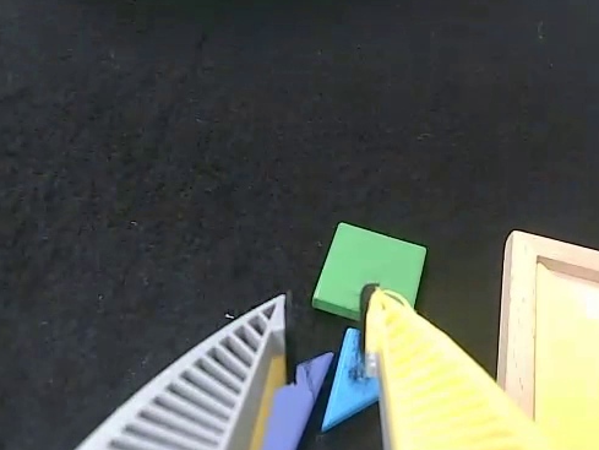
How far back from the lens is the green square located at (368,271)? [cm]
19.9 centimeters.
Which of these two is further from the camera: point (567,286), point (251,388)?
Point (567,286).
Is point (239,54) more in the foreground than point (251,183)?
No.
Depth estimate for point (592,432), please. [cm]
17.8 centimeters.
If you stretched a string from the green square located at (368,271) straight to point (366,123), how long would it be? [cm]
8.3 centimeters.
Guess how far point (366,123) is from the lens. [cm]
25.2 centimeters.
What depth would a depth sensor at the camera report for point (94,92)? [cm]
24.9 centimeters.
